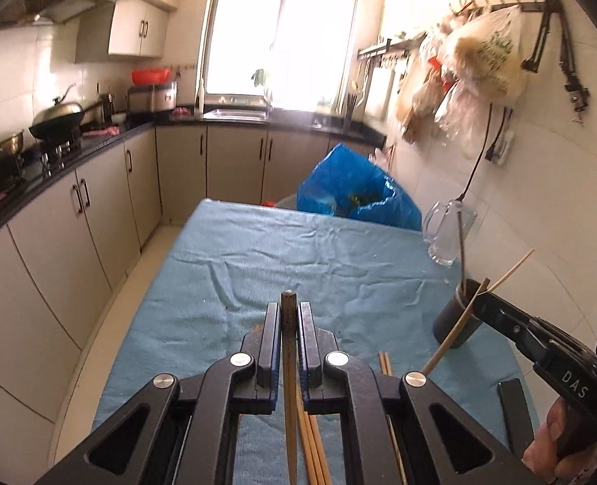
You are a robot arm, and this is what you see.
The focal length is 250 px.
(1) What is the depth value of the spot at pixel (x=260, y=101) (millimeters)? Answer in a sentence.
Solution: It's about 1761 millimetres away.
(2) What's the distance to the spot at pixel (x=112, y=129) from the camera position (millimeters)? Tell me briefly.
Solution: 941 millimetres, roughly.
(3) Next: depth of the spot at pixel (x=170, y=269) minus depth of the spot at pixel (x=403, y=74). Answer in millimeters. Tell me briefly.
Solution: Around -678 millimetres, I think.
